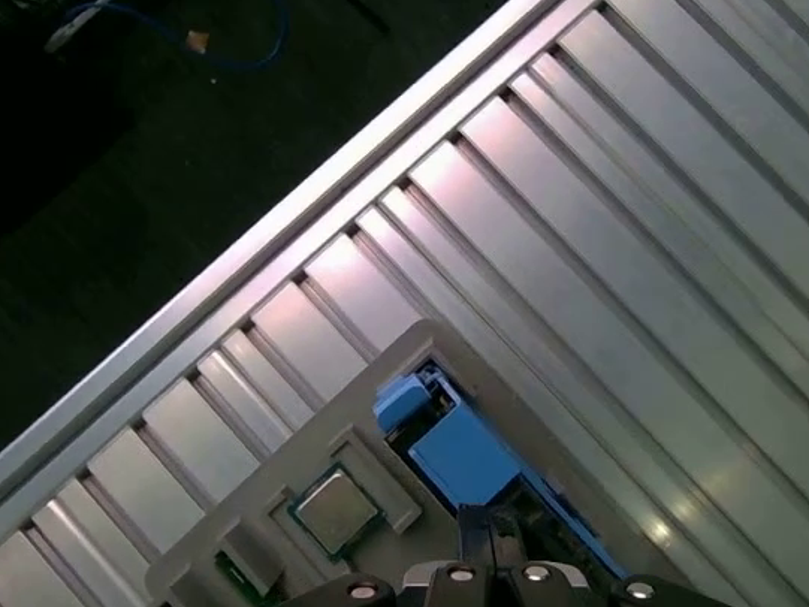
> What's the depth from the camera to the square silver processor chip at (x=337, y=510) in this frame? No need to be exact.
approx. 30 centimeters
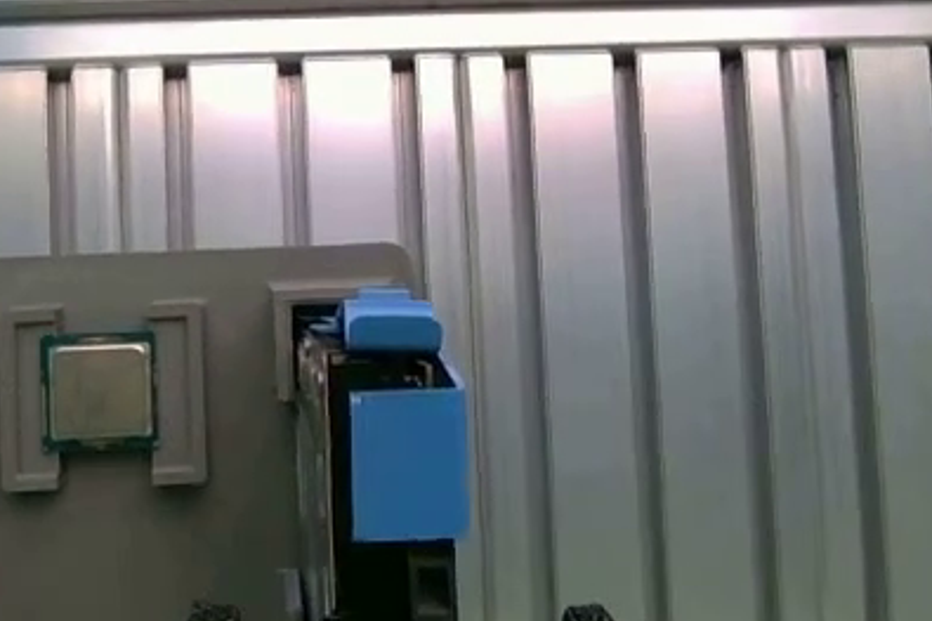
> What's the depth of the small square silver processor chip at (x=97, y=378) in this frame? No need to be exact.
approx. 29 centimeters
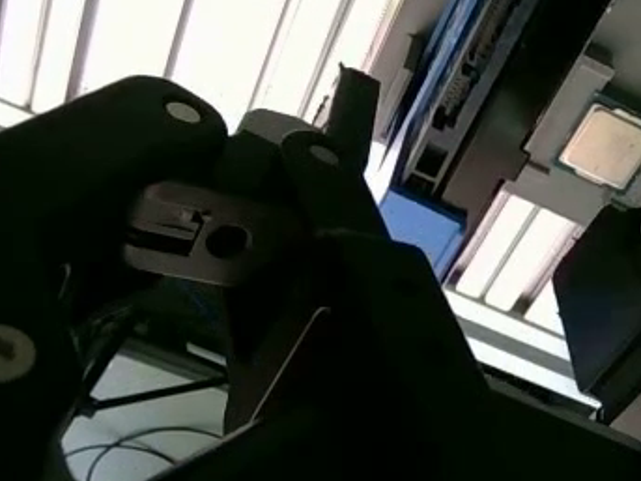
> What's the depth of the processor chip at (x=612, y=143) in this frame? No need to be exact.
approx. 31 centimeters
